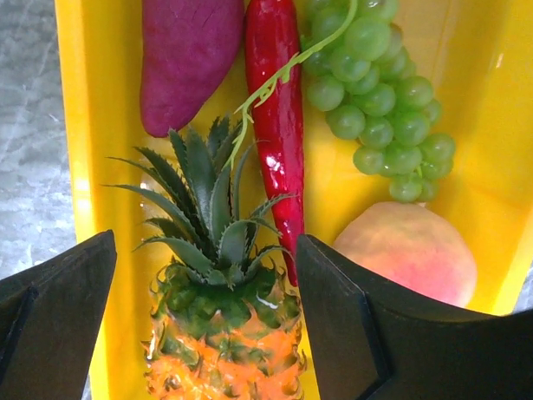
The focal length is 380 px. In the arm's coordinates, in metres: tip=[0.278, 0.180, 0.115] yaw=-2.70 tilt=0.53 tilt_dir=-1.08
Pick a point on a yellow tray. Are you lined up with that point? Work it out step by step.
Yellow tray: at (492, 44)
Where the gripper would land: (211, 198)
Gap right in the image: about 0.160 m
Gap up in the image: about 0.076 m
Image right, in the arm's axes = (cos(yaw), sin(yaw)) = (cos(-2.70), sin(-2.70)) = (-0.904, -0.427)
Image up, in the arm's axes = (-sin(yaw), cos(yaw)) = (0.427, -0.904)
Move = gap right * image right + gap up * image up = 0.160 * (-0.904, -0.427) + 0.076 * (0.427, -0.904) = (-0.112, -0.137) m
New position = tip + move = (0.278, 0.180) + (-0.112, -0.137) = (0.166, 0.043) m
Length of the move = sqrt((-0.112)^2 + (-0.137)^2) = 0.177 m
Lined up (within 0.02 m)? 0.177 >= 0.02, so no
